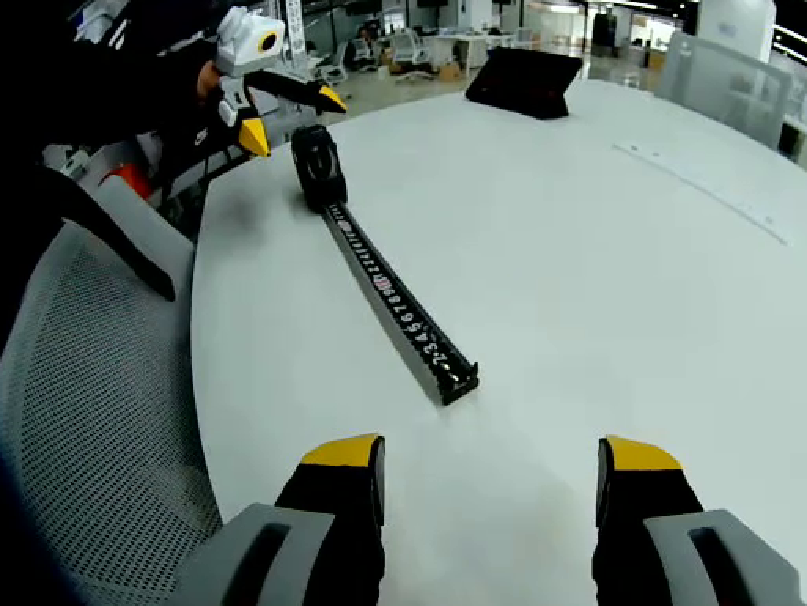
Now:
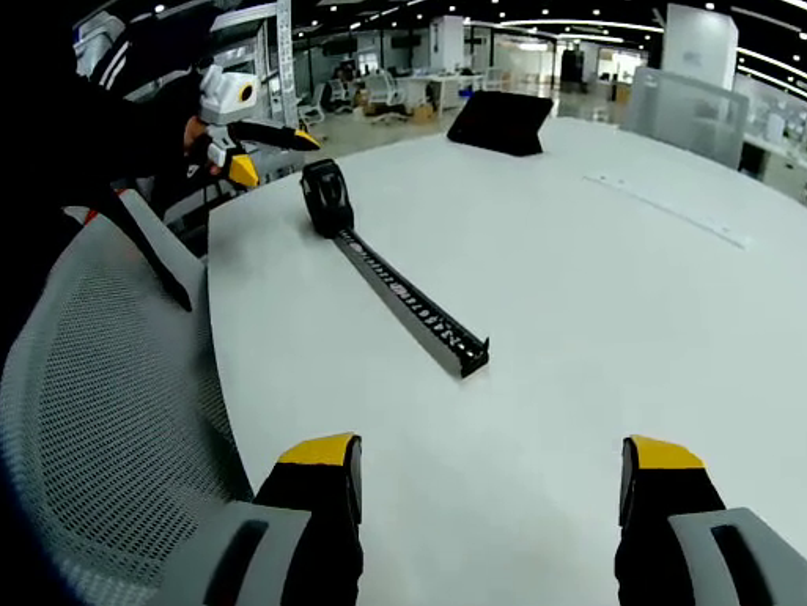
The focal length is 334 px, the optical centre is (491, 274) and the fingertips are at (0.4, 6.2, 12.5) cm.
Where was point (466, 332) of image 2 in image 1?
[453, 349]
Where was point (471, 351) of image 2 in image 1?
[456, 375]
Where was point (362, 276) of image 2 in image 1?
[346, 261]
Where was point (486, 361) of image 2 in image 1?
[474, 385]
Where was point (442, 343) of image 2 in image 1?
[423, 361]
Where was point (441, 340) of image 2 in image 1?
[422, 356]
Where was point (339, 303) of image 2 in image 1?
[318, 293]
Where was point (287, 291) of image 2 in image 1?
[267, 277]
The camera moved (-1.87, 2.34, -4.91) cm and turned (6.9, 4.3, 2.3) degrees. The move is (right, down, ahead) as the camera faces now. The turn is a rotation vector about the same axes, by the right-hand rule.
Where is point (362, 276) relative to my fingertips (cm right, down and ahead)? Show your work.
In image 1: (346, 261)
Lens distortion: small
With the camera's turn undone = (346, 261) rotated by (-6.9, -4.3, -2.3) degrees = (315, 308)
Parallax in x = 315 - 362 = -47 px
Pixels from centre = 315 - 491 = -176 px
Depth = (focal length * move right - pixels from centre * move ahead) / parallax = (334 * (-1.87) - (-176) * (-4.91)) / (-47) = (-624.58 - 864.16) / (-47) = -1488.74 / (-47) = 31.7 cm
Right of the camera: about -12.9 cm
Down from the camera: about 0.2 cm
Offset = (right, down, depth) - fingertips = (-12.9, 0.2, 31.7) - (0.4, 6.2, 12.5) = (-13.3, -6.0, 19.2) cm
Is that point where the fingertips would close? no
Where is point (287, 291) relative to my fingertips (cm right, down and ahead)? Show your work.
In image 1: (267, 277)
Lens distortion: too large to triangulate
Depth: about 28.7 cm
Right of the camera: about -20.3 cm
Down from the camera: about 1.7 cm
Offset = (right, down, depth) - fingertips = (-20.3, 1.7, 28.7) - (0.4, 6.2, 12.5) = (-20.7, -4.5, 16.2) cm
Is that point where the fingertips would close? no
